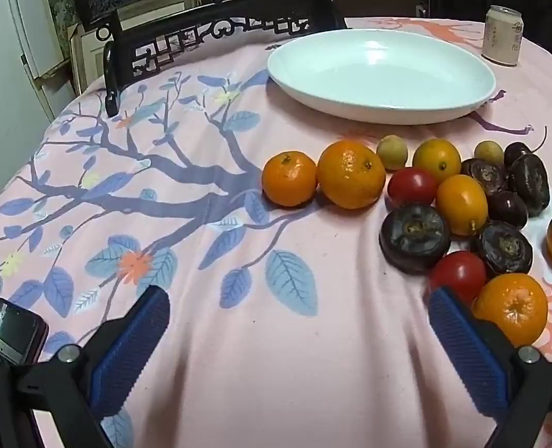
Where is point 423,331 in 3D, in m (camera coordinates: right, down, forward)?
(0.073, 0.056, 0.142)

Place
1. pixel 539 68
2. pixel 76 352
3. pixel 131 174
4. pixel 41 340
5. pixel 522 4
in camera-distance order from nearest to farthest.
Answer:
pixel 76 352
pixel 41 340
pixel 131 174
pixel 539 68
pixel 522 4

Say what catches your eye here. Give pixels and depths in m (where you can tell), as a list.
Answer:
- dimpled orange mandarin [511, 308]: 0.110 m
- glossy phone [11, 327]
- smooth white oval ceramic dish [381, 75]: 0.331 m

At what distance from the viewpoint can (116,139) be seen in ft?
1.05

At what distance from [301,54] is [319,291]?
31.4 cm

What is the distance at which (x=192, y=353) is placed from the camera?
15.3cm

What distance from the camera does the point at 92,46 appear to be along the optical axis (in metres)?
1.04

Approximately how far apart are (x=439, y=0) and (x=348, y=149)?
3.602ft

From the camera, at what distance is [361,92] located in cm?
30.1

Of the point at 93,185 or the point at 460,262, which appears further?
the point at 93,185

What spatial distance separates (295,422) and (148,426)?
7.3 centimetres

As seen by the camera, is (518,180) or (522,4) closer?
(518,180)

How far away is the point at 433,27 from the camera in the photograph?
0.48m

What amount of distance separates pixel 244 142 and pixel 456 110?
0.18 m

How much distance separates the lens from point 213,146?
0.895ft

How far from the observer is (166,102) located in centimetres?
35.7

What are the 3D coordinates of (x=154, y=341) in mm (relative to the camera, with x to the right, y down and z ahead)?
(-43, 42, 102)

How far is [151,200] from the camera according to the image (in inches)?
9.38
